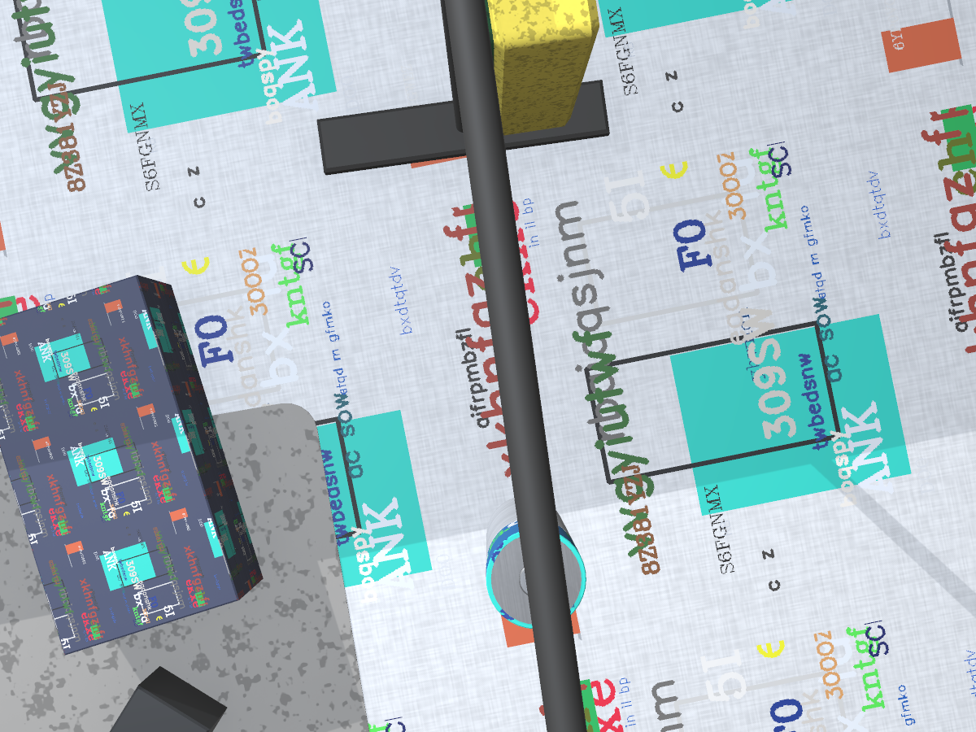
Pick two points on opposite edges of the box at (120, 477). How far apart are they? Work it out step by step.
Physical span: about 17.2 cm
Opposite edges: (64, 297), (165, 622)
Apparent span = sqrt((165 - 64)^2 + (622 - 297)^2) = 340 px
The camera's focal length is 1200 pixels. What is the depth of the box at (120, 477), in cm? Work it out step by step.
Depth = focal length * physical span / apparent span = 1200 * 17.2 / 340 = 60.7 cm
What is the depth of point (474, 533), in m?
0.676
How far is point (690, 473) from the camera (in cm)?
67.6
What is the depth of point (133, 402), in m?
0.608
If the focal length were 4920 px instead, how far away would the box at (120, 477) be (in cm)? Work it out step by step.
Depth = focal length * physical span / apparent span = 4920 * 17.2 / 340 = 248.9 cm
